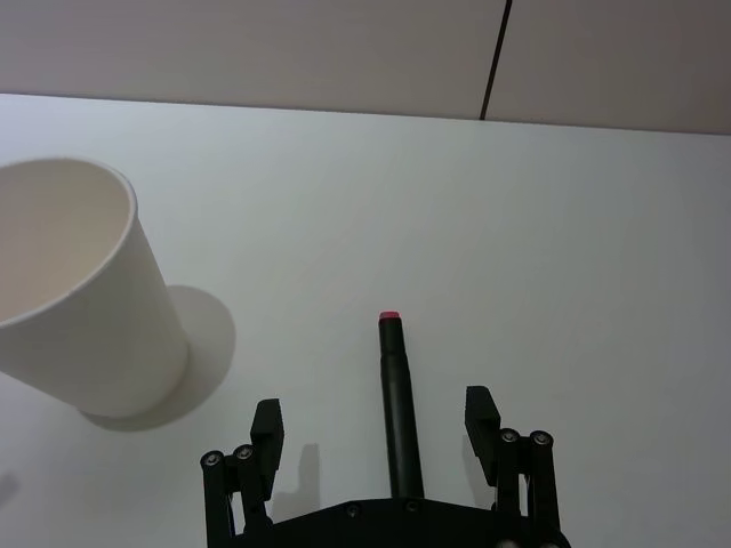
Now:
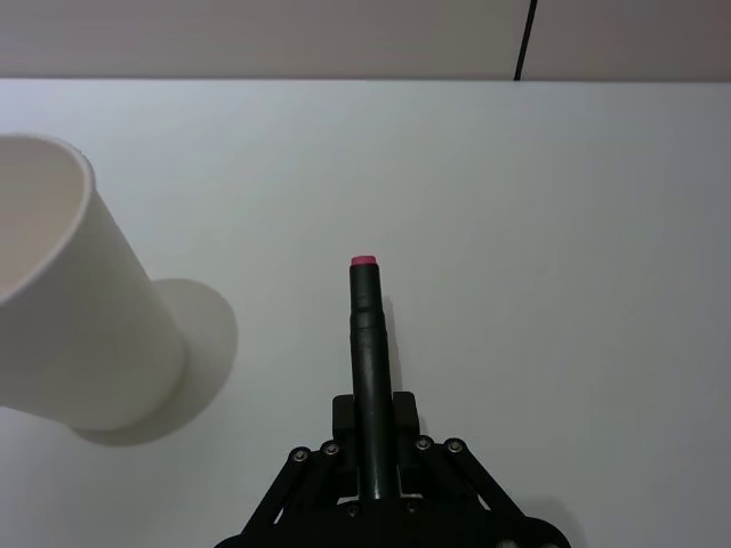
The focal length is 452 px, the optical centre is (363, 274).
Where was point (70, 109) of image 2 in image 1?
[72, 125]
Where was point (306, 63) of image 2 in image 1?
[296, 95]
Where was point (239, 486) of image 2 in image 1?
hidden
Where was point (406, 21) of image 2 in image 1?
[387, 65]
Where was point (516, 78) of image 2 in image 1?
[481, 118]
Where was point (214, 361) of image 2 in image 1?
[213, 359]
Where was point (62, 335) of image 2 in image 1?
[104, 327]
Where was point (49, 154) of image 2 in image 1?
[92, 176]
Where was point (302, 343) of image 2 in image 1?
[292, 344]
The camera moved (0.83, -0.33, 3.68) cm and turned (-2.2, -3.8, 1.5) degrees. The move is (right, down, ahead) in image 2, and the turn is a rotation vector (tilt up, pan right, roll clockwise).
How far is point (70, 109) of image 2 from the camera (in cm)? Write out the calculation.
In image 1: (72, 125)
Lens distortion: small
Without the rotation = (72, 125) rotated by (2.2, 3.8, -1.5) degrees = (105, 119)
Parallax in x = 105 − 70 = 35 px
Pixels from centre = 105 − 363 = -258 px
Depth = (focal length × move right − pixels from centre × move ahead) ÷ parallax = (452 × 0.83 − (-258) × 3.68) ÷ 35 = (375.16 − (-949.44)) ÷ 35 = 1324.6 ÷ 35 = 37.8 cm
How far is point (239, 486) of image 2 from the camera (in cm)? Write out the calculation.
In image 1: hidden, so can't triangulate
Estimated depth ≈ 19.7 cm
